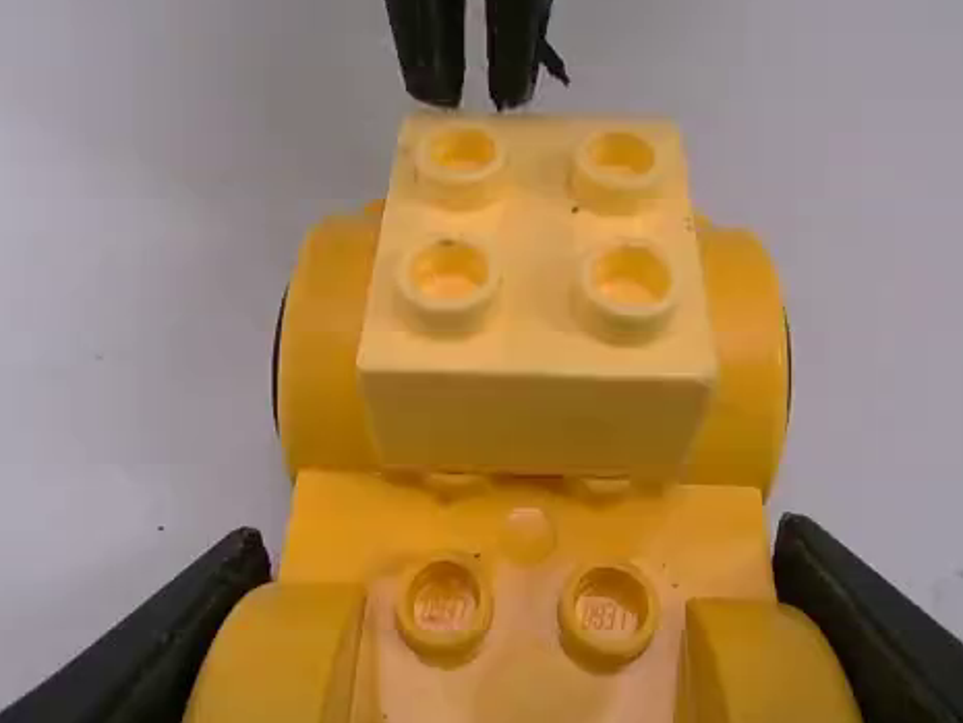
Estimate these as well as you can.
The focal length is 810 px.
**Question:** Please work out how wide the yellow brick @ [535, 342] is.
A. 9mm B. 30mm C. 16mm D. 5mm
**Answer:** B. 30mm

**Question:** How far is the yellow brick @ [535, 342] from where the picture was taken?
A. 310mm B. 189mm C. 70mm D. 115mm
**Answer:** C. 70mm

